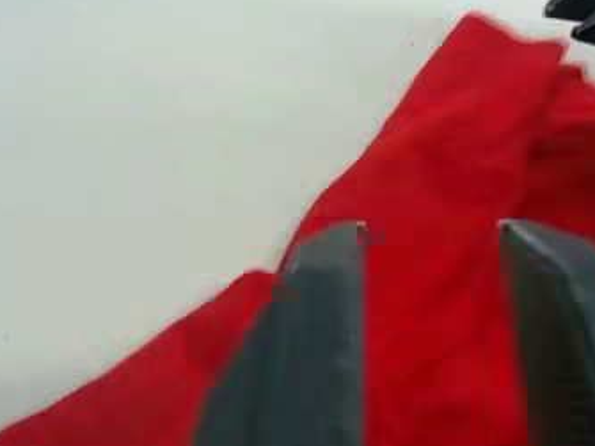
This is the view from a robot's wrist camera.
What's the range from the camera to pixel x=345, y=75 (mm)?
approx. 331 millimeters
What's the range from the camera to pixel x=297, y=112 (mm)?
approx. 294 millimeters
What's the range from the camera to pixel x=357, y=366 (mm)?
approx. 68 millimeters
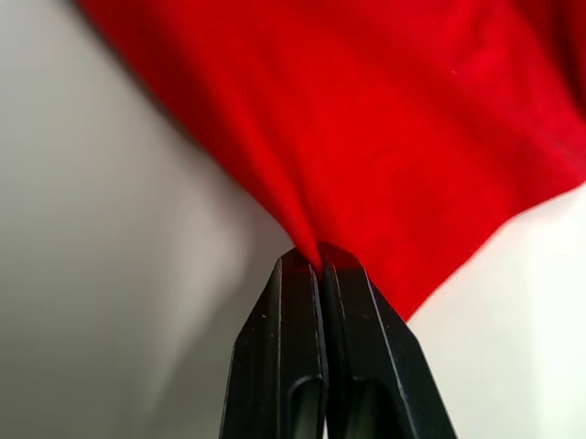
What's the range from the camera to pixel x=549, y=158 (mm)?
approx. 132 millimeters
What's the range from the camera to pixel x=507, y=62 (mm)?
approx. 142 millimeters
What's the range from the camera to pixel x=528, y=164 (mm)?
approx. 132 millimeters
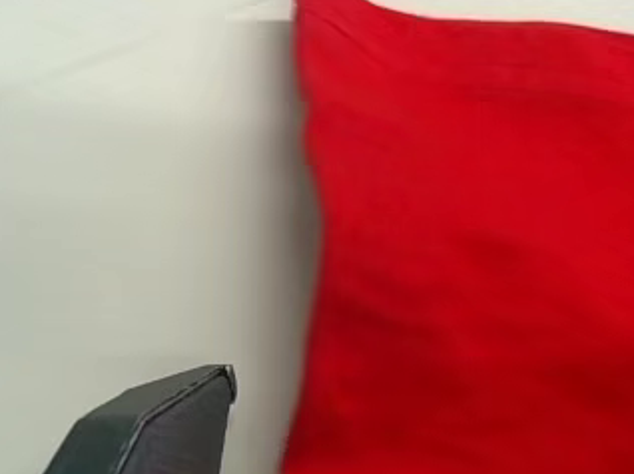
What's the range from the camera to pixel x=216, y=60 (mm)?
approx. 149 millimeters
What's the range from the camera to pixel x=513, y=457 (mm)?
approx. 94 millimeters
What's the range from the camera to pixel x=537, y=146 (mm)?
approx. 133 millimeters
